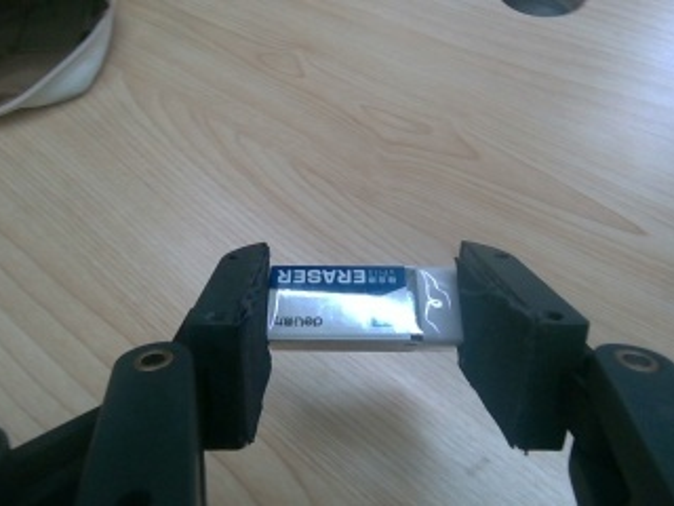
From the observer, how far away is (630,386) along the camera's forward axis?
6.2 centimetres

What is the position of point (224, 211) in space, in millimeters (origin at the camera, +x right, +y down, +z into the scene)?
(-49, -18, 196)

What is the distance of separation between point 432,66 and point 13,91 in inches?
8.36

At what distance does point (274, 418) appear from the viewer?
154 mm

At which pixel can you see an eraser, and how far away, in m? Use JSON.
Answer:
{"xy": [357, 306], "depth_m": 0.088}

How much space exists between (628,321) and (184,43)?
0.25 metres

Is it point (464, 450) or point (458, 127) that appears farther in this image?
point (458, 127)

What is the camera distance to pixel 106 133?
222 millimetres

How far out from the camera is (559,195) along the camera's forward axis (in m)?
0.19

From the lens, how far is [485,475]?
0.14 meters

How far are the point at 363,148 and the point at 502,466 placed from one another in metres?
0.14

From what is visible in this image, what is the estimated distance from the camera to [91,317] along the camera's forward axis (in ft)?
0.57

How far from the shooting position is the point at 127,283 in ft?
0.59

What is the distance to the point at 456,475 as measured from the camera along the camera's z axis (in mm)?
144

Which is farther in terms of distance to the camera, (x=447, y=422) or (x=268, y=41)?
(x=268, y=41)

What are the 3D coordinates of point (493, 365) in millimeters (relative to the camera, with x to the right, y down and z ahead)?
(28, 20, 82)

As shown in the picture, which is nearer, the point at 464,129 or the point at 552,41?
the point at 464,129

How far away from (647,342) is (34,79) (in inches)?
11.66
